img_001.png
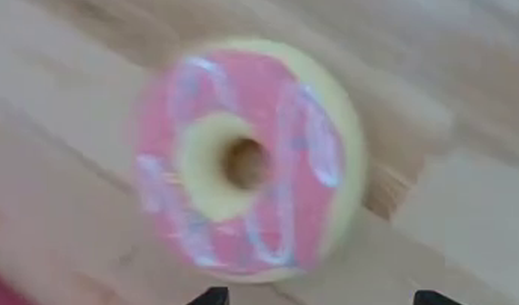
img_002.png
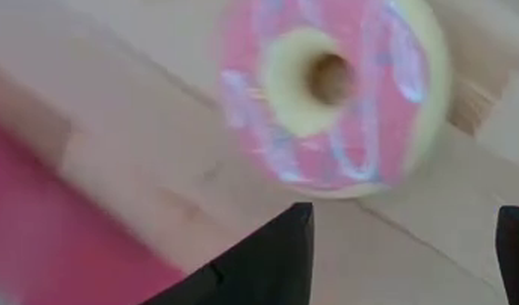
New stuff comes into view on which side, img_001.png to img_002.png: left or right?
Left

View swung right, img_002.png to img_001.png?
Yes

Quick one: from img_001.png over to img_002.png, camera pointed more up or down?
Down

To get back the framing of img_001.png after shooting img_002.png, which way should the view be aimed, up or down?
Up

